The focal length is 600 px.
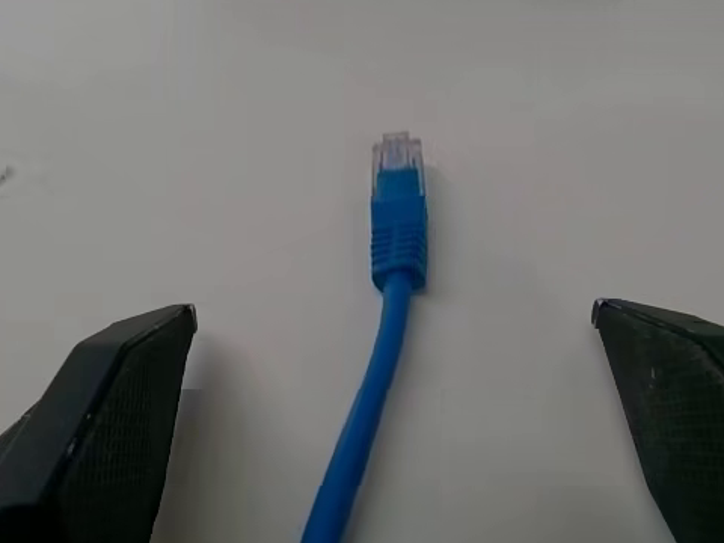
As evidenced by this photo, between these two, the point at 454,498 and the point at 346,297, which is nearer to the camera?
the point at 454,498

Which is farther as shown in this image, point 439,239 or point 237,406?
point 439,239

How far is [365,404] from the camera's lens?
95 millimetres

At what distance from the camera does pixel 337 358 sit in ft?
0.344

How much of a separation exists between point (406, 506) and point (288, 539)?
0.018 meters

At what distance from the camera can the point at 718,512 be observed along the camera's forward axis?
0.070 m

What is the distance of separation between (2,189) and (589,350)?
134mm

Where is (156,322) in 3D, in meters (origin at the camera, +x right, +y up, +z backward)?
(-0.029, -0.007, -0.083)

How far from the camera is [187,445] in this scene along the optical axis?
0.094 m

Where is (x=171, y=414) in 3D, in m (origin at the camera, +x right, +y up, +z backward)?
(-0.029, -0.021, -0.088)

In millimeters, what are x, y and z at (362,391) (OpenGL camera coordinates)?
(0, -20, -97)

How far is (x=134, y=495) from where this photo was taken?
0.070 m

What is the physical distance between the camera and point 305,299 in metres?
0.113

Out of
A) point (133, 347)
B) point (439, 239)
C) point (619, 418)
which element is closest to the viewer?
point (133, 347)

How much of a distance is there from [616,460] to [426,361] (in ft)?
0.108

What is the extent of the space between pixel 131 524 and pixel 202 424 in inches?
1.08

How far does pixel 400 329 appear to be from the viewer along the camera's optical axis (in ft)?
0.343

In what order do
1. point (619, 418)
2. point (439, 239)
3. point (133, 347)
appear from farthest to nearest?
point (439, 239), point (619, 418), point (133, 347)

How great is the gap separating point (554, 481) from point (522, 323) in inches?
1.16

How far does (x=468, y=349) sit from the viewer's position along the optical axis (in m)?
0.106

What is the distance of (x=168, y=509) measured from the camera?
87 mm

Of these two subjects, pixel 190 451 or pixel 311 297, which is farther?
pixel 311 297

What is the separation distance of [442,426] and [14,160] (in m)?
0.122
